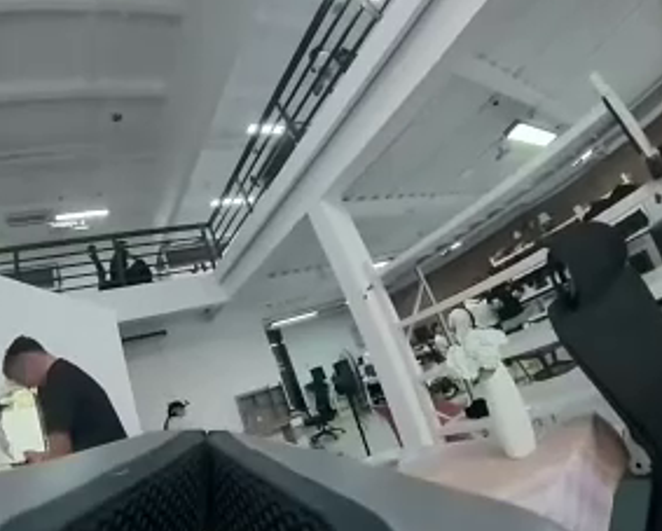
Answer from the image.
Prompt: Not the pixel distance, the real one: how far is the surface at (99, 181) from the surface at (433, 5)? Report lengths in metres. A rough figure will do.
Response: 7.2 metres

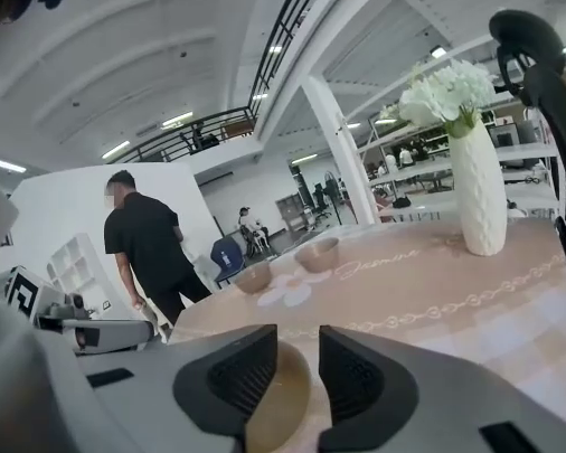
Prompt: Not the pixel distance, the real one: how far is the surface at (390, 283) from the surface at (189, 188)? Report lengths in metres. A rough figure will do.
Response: 2.7 metres

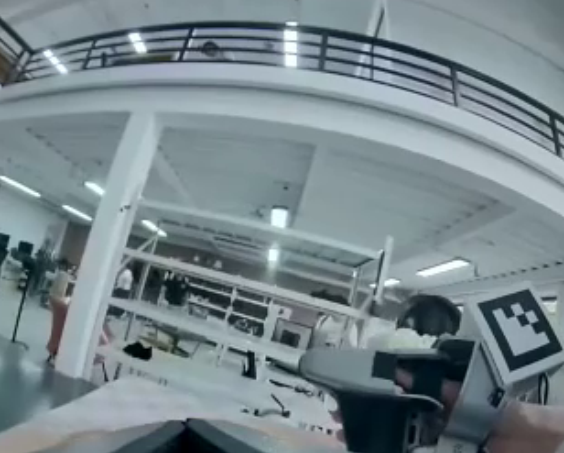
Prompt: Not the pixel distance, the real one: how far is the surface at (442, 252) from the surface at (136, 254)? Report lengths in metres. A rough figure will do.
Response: 4.4 metres

